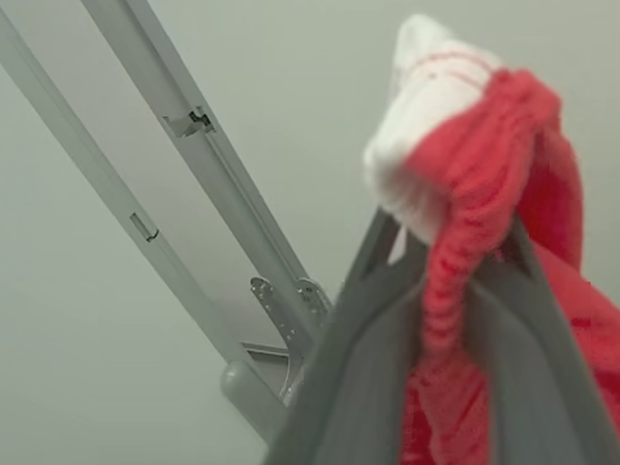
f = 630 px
1. From where this photo was taken, how far away is the point at column 222, row 81, in centimetres? Reply in plain English.
It's about 63.6 centimeters away.
2. Is the point at column 103, row 425 or is the point at column 472, row 18 the farther one from the camera? Reply in plain English.
My answer is the point at column 103, row 425.
3. Let me know the depth of the point at column 192, row 100. Answer in centimetres. Reply in plain English.
The point at column 192, row 100 sits about 62.4 centimeters away.
4. the depth at the point at column 85, row 237, in centimetres? Reply in plain English.
That's 62.1 centimeters.
5. How far is the point at column 99, row 33 from me, looking through this camera, in centimetres? Reply in plain English.
About 58.7 centimeters.
6. The point at column 222, row 81 and the point at column 472, row 18: distance, in centimetres? Reply in plain English.
That's roughly 26.8 centimeters.
7. So how far is the point at column 288, row 62 from the point at column 85, row 237, in centimetres? Reply in plain English.
I get 24.4 centimeters.
8. depth from camera for the point at column 288, row 62
Answer in centimetres. Reply in plain English.
Maybe 57.3 centimeters.
